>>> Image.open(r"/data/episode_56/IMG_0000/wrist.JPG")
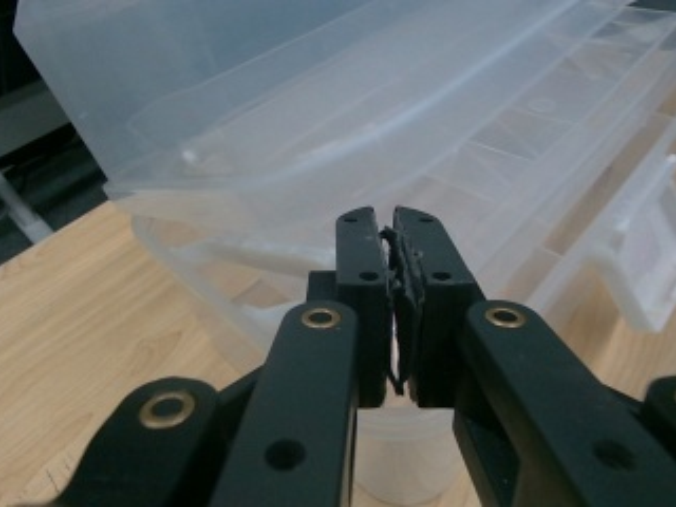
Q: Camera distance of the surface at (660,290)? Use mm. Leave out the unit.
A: 205
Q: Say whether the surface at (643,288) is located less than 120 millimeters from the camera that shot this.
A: No
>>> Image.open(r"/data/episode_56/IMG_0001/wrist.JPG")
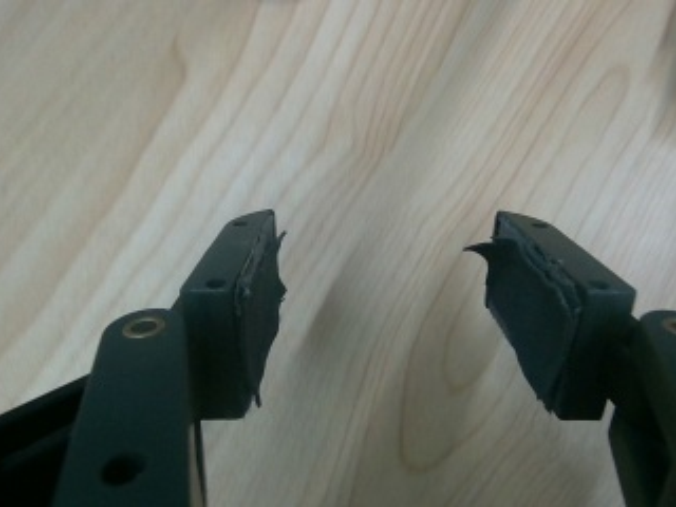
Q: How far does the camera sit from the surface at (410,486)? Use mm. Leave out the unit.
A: 109
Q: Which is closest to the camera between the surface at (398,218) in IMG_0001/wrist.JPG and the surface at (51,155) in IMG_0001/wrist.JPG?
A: surface at (398,218) in IMG_0001/wrist.JPG
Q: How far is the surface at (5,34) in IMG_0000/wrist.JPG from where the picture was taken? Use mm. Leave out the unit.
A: 1496
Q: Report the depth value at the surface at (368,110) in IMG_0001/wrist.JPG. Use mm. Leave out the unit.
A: 138
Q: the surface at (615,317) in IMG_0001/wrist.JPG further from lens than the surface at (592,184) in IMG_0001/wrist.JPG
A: No
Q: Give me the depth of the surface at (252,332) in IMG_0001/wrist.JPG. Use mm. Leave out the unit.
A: 80
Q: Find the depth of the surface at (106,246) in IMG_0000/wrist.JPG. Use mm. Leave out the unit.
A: 375
